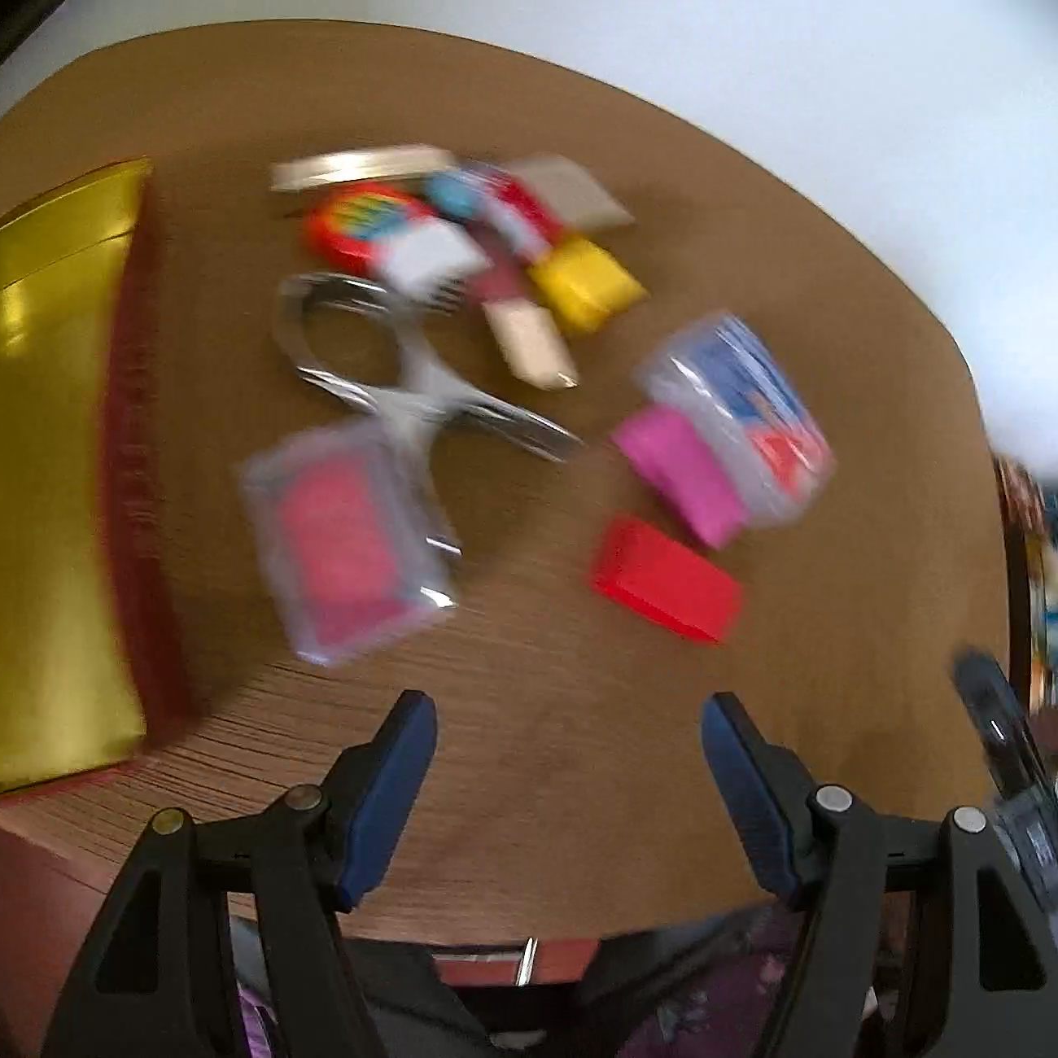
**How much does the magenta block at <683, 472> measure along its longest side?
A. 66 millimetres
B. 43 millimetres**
A.

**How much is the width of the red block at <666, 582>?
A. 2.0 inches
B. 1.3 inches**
B.

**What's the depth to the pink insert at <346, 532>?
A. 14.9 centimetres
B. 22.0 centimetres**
A.

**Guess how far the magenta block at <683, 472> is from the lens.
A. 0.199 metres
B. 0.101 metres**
A.

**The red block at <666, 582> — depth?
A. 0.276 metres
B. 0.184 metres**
B.

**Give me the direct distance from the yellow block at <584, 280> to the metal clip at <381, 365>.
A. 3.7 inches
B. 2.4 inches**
A.

